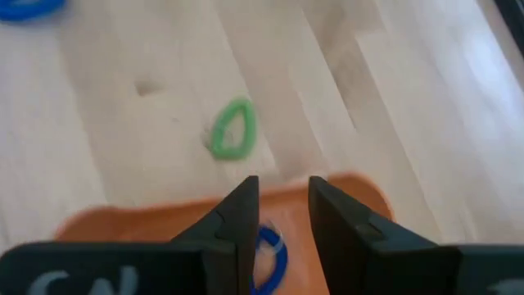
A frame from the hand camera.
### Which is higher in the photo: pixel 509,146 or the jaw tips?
Pixel 509,146

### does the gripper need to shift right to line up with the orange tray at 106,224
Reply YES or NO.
NO

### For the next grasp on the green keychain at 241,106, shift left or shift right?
Left

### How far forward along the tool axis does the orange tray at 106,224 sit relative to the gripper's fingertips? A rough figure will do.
0.05 m

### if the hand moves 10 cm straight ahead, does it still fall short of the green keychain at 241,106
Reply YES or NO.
YES

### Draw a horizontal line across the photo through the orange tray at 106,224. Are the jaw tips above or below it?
Above

